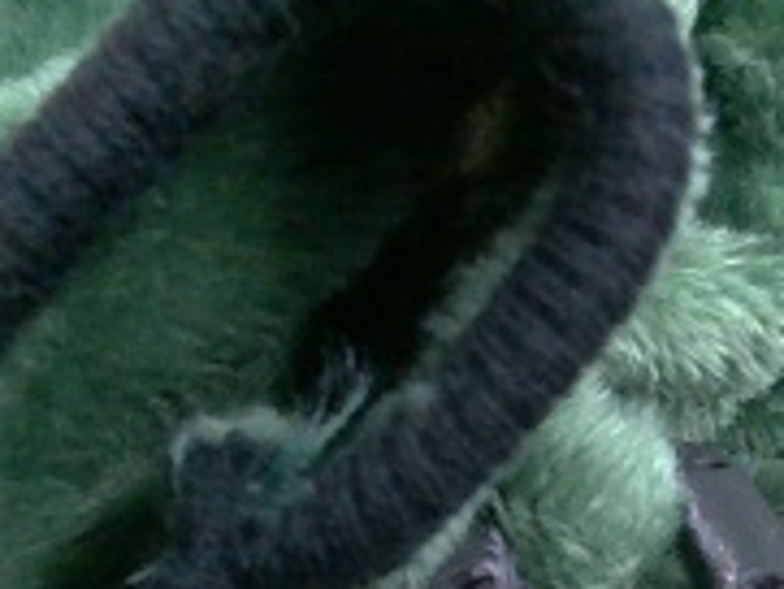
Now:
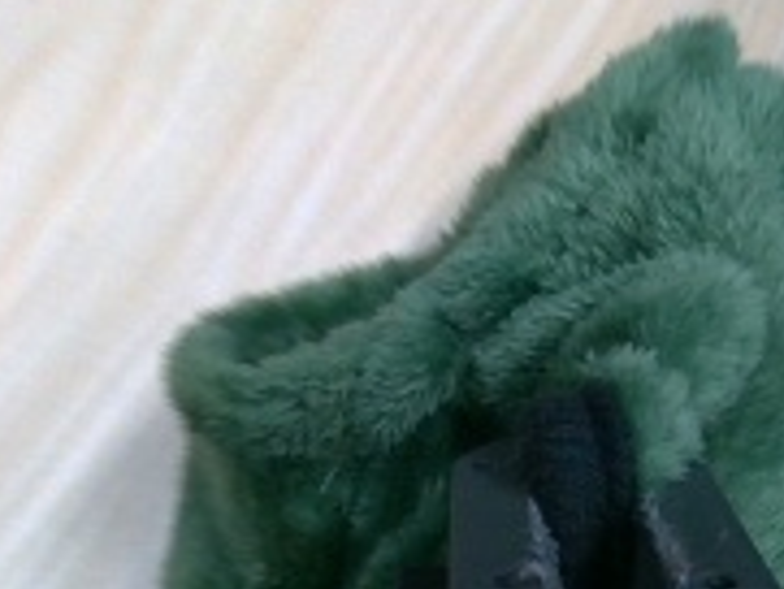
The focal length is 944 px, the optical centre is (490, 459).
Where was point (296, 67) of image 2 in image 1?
out of view
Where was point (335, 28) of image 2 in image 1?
out of view
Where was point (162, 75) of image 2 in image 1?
out of view
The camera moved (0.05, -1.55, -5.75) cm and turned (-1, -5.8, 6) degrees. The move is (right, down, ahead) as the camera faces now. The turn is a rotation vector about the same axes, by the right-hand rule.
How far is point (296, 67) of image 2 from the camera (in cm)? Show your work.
Same point in image 1: out of view, so can't triangulate
Depth ≈ 24.3 cm
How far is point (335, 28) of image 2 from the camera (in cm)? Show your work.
Same point in image 1: out of view, so can't triangulate
Depth ≈ 25.2 cm
